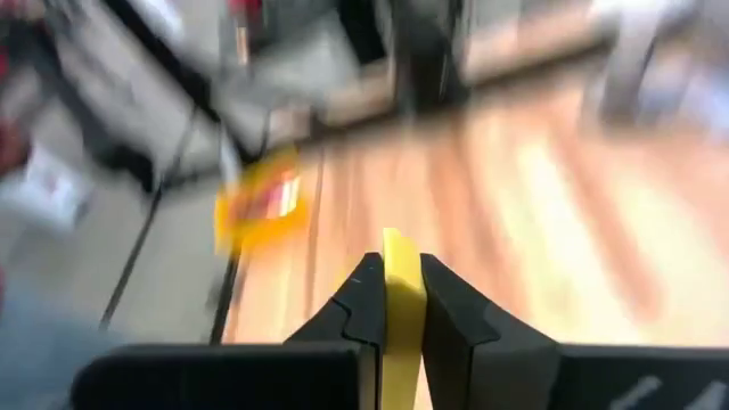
Q: How far away from the viewer does the yellow stick located at [398, 273] sit?
a. 0.020 meters
b. 0.087 meters
c. 0.009 meters
d. 0.042 meters
A: b. 0.087 meters
Q: does the point at [291, 179] sit closer to the lens than the point at [337, 324] does
a. Yes
b. No
A: b. No
Q: How far does the point at [59, 277] sit from the yellow stick located at [398, 273]?
a. 2.663 meters
b. 4.663 meters
A: a. 2.663 meters
Q: How far is the point at [101, 265] from me, looking through this camera?
a. 1.018 meters
b. 2.005 meters
A: b. 2.005 meters
Q: What's farther from the viewpoint: the point at [161, 73] or the point at [59, 277]?
a. the point at [59, 277]
b. the point at [161, 73]
A: a. the point at [59, 277]
